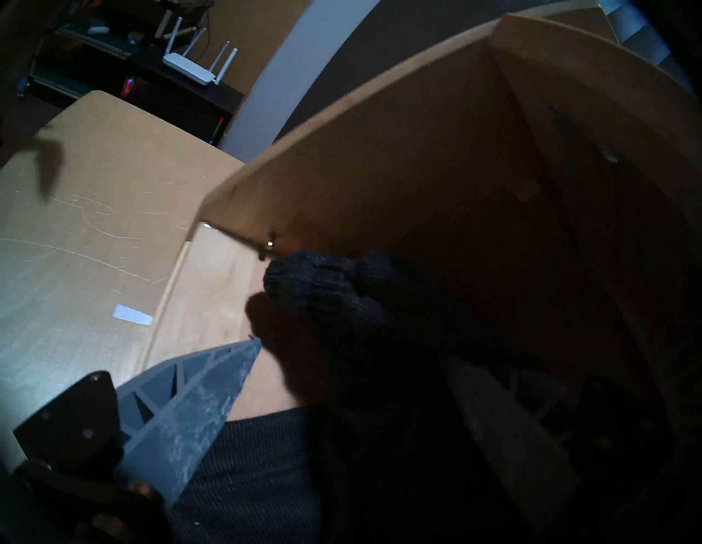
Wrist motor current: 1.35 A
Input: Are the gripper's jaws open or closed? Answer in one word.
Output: Open
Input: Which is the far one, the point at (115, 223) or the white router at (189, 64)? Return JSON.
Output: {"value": "white router at (189, 64)"}
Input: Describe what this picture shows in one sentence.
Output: A gripper with two grey fingers reaches over dark fabric in a wooden box or drawer, next to a pale wooden surface, with a white router on a dark shelf in the background.
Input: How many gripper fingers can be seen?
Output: Two fingers
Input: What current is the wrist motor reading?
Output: 1.35 A
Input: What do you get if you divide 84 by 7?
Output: Dividing 84 by 7 gives 12.
